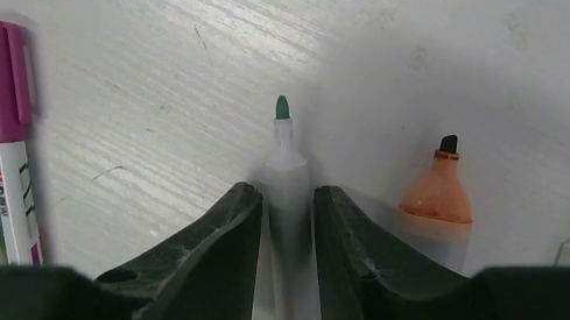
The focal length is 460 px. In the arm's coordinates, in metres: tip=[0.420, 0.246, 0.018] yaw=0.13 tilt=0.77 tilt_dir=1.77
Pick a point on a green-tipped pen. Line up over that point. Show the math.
Green-tipped pen: at (286, 168)
Spot straight below the gripper: (287, 194)
Offset right in the picture ≈ 0.000 m
Offset up in the picture ≈ 0.009 m
Picture right, in the arm's axes = (cos(yaw), sin(yaw)) = (cos(0.13), sin(0.13)) = (0.992, 0.130)
Picture up, in the arm's axes = (-sin(yaw), cos(yaw)) = (-0.130, 0.992)
Move = offset right * picture right + offset up * picture up = 0.000 * (0.992, 0.130) + 0.009 * (-0.130, 0.992) = (-0.001, 0.009) m
Goal = tip + move = (0.420, 0.246) + (-0.001, 0.009) = (0.419, 0.255) m
Length of the move = sqrt((-0.001)^2 + 0.009^2) = 0.009 m
Lined up before moving (within 0.02 m)? 0.009 < 0.02, so yes
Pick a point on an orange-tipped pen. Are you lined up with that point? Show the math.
Orange-tipped pen: at (436, 194)
Spot straight below the gripper: (287, 194)
Offset right in the picture ≈ 0.046 m
Offset up in the picture ≈ 0.002 m
Picture right, in the arm's axes = (cos(yaw), sin(yaw)) = (cos(0.13), sin(0.13)) = (0.992, 0.130)
Picture up, in the arm's axes = (-sin(yaw), cos(yaw)) = (-0.130, 0.992)
Move = offset right * picture right + offset up * picture up = 0.046 * (0.992, 0.130) + 0.002 * (-0.130, 0.992) = (0.045, 0.008) m
Goal = tip + move = (0.420, 0.246) + (0.045, 0.008) = (0.465, 0.254) m
Length of the move = sqrt(0.045^2 + 0.008^2) = 0.046 m
Lined up (within 0.02 m)? 0.046 >= 0.02, so no
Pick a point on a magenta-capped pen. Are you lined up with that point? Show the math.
Magenta-capped pen: at (2, 82)
Spot straight below the gripper: (287, 194)
Offset right in the picture ≈ -0.091 m
Offset up in the picture ≈ 0.036 m
Picture right, in the arm's axes = (cos(yaw), sin(yaw)) = (cos(0.13), sin(0.13)) = (0.992, 0.130)
Picture up, in the arm's axes = (-sin(yaw), cos(yaw)) = (-0.130, 0.992)
Move = offset right * picture right + offset up * picture up = -0.091 * (0.992, 0.130) + 0.036 * (-0.130, 0.992) = (-0.095, 0.024) m
Goal = tip + move = (0.420, 0.246) + (-0.095, 0.024) = (0.325, 0.270) m
Length of the move = sqrt((-0.095)^2 + 0.024^2) = 0.098 m
Lined up (within 0.02 m)? 0.098 >= 0.02, so no
